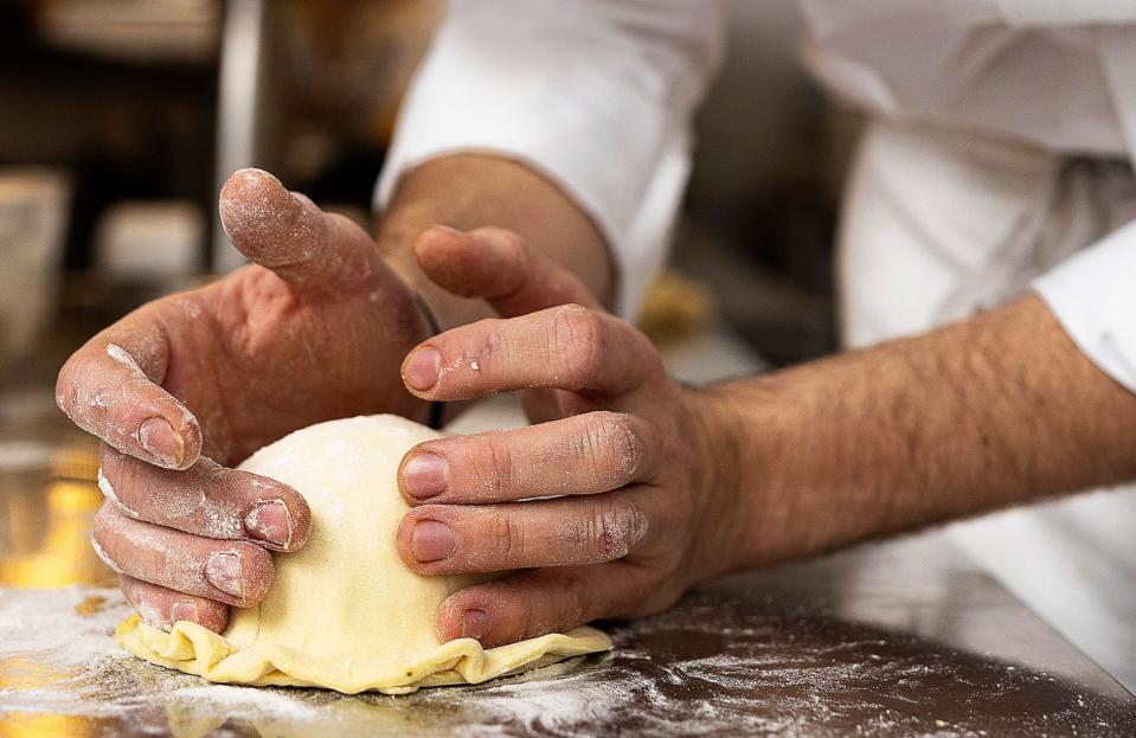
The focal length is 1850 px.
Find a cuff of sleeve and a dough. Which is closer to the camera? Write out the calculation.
Cuff of sleeve: at (557, 132), depth ≈ 73.3 cm
Dough: at (345, 585), depth ≈ 50.1 cm
Compare the depths: 50.1 < 73.3
Answer: dough
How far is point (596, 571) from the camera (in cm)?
52.2
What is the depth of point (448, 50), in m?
0.779
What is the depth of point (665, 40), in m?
0.801
